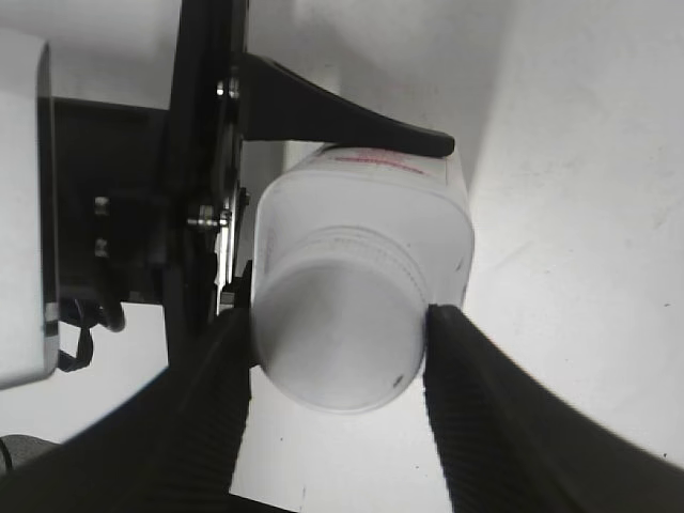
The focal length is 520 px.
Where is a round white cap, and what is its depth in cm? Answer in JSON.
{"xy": [337, 331], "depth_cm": 11.5}
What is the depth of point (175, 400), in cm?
8.1
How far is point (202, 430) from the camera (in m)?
0.084
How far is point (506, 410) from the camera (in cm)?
7.7
